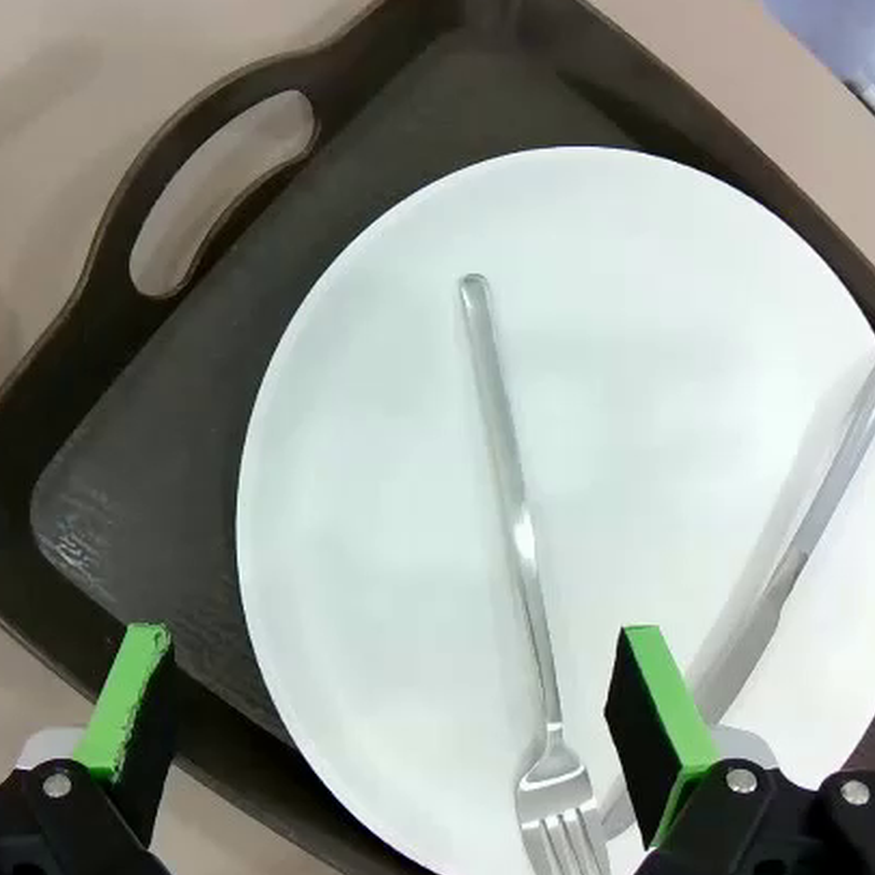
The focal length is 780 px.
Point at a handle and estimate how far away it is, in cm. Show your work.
Pixel: (496, 412)
Edges: (472, 277), (554, 728)
Size in the image = √((554 − 472)² + (728 − 277)²) = 458 px
Real size ≈ 14.6 cm
Depth = focal length × real size / size in the image = 780 × 14.6 / 458 = 24.9 cm
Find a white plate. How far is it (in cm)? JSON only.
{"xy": [688, 356], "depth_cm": 26.0}
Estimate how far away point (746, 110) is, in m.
0.30
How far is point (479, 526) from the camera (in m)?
0.24
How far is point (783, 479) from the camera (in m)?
0.26
